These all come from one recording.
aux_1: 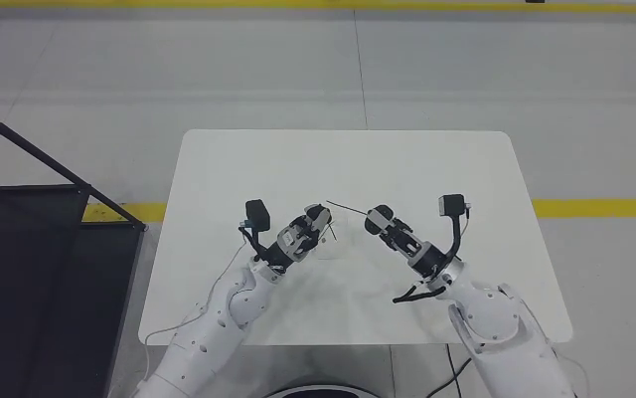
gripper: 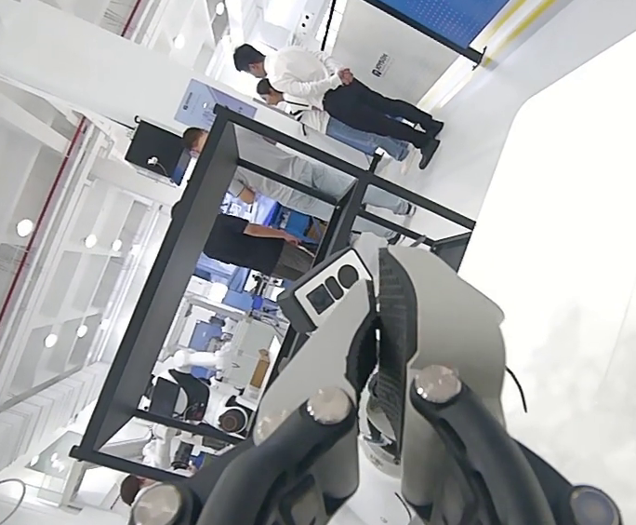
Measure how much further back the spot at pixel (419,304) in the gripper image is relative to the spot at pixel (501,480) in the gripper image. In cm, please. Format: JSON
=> {"estimate_cm": 2.9}
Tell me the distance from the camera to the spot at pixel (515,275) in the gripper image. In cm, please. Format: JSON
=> {"estimate_cm": 47.8}
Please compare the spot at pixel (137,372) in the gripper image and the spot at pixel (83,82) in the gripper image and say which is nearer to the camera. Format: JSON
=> {"estimate": "spot at pixel (137,372) in the gripper image"}
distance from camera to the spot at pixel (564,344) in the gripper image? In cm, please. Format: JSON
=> {"estimate_cm": 36.5}
